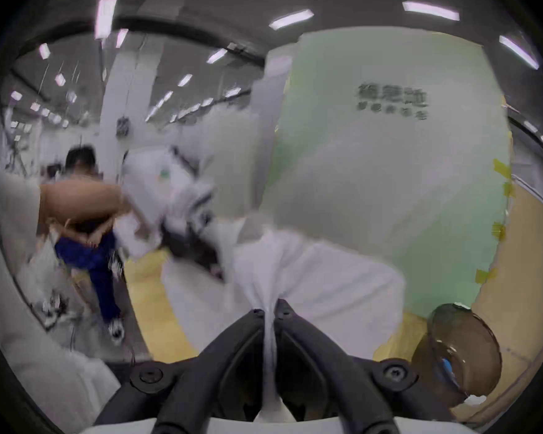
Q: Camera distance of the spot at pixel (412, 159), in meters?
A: roughly 0.504 meters
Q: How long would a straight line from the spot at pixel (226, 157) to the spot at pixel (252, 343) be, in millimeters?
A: roughly 859 millimeters
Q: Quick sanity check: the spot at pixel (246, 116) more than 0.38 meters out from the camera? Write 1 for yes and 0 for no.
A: 1
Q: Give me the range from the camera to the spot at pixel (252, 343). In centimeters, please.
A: roughly 6.9 centimeters
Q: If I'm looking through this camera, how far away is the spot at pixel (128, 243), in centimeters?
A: roughly 24.0 centimeters
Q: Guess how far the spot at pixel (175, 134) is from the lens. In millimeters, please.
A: roughly 3187 millimeters
